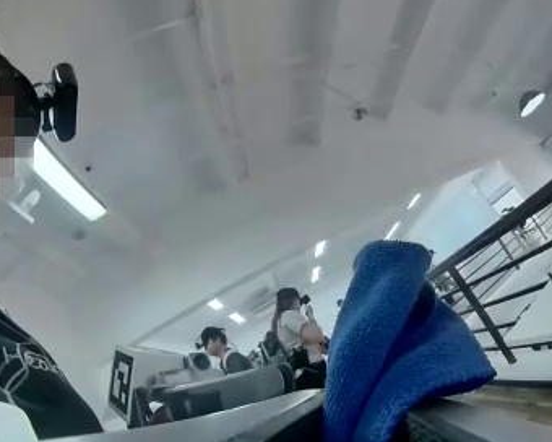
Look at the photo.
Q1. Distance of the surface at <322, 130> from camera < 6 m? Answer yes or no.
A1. Yes.

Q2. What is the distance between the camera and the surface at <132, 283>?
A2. 3.46 m or so.

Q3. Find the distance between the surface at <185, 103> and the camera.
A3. About 2.90 m from the camera.

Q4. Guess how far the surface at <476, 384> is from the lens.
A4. I'd say 0.06 m.

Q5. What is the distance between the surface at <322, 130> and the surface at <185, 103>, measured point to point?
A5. Somewhere around 2.03 m.

